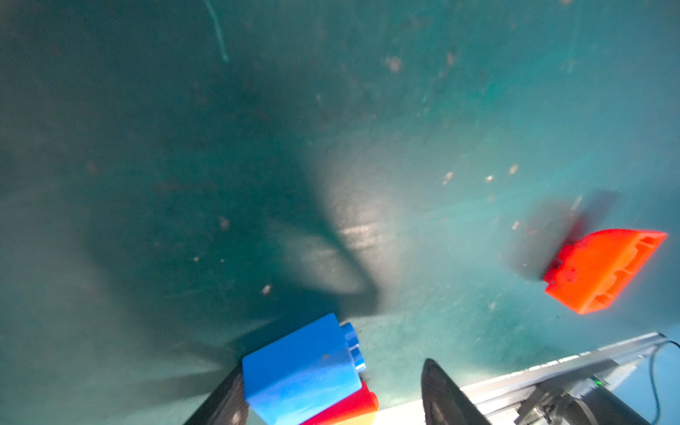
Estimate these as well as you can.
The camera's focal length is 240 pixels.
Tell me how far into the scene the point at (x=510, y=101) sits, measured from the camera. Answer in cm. 8.0
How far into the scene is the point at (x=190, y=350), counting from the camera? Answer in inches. 3.2
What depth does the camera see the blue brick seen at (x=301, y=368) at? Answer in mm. 83
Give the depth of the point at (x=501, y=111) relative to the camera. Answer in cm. 8.1
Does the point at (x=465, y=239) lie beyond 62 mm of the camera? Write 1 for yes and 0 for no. 1
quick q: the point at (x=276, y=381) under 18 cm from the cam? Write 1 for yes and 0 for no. 1
